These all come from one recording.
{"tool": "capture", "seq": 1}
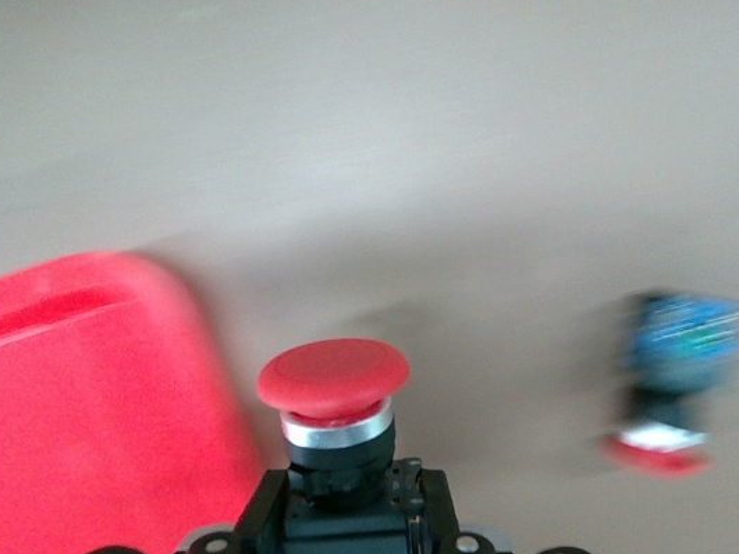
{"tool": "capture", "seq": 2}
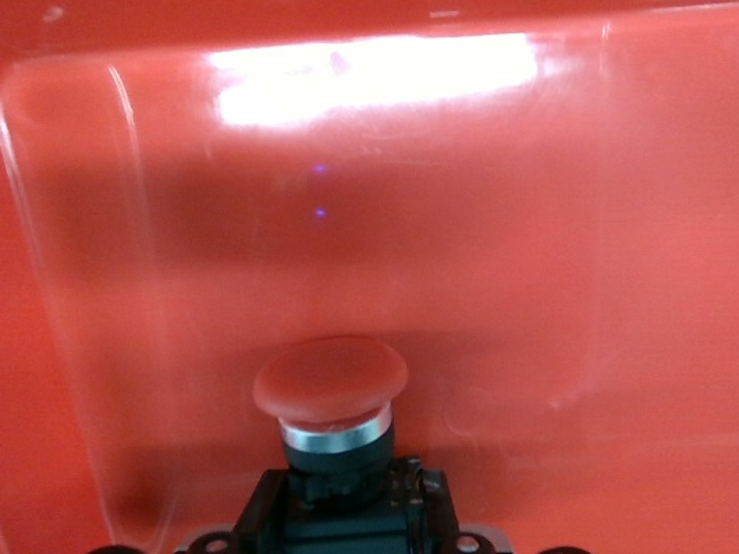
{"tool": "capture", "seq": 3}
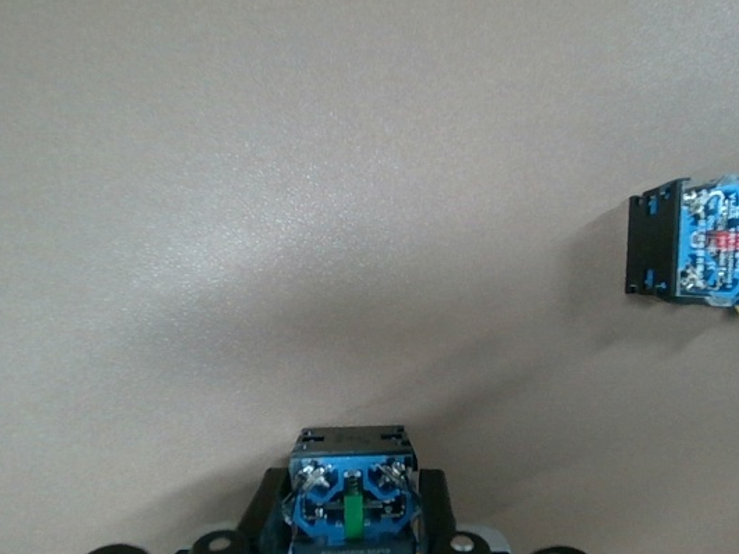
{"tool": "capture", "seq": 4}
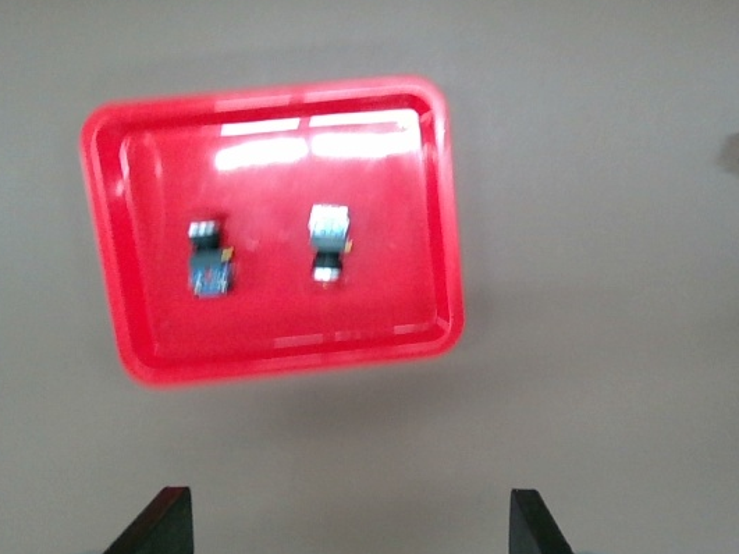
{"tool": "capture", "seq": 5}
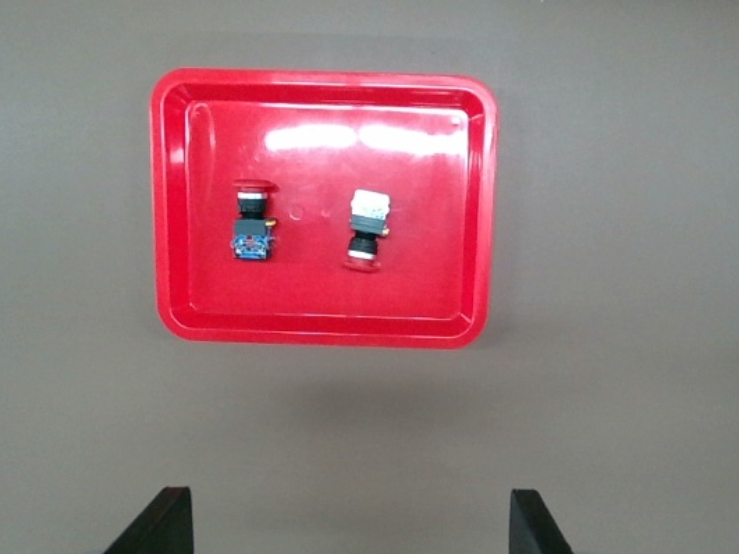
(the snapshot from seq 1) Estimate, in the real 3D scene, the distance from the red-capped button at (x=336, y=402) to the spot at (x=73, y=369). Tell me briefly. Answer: Around 6.8 inches.
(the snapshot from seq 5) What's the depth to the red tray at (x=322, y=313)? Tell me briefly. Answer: Roughly 22.5 inches.
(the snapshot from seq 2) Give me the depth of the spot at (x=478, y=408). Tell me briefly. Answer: I'd estimate 6.2 inches.
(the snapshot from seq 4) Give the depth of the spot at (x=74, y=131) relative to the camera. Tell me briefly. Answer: Approximately 20.3 inches.
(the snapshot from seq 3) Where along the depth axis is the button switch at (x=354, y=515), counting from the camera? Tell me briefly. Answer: 5.4 inches from the camera.
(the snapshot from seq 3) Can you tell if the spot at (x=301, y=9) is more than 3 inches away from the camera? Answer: yes
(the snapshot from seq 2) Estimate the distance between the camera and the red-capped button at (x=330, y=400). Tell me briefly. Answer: The red-capped button at (x=330, y=400) sits about 5.0 inches away.
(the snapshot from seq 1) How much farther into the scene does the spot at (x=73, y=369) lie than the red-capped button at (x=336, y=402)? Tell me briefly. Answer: About 4.7 inches further away.
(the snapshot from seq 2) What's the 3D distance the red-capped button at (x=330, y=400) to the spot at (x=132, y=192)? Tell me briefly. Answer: I'd say 2.8 inches.
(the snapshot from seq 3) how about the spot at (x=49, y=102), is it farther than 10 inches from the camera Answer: no
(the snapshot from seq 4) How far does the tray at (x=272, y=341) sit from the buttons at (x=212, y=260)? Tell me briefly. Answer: Estimated: 4.0 inches.
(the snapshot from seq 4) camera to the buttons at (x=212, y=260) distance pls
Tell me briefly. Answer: It's 19.8 inches away.
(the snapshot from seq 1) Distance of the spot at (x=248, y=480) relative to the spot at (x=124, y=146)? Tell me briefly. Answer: 6.3 inches
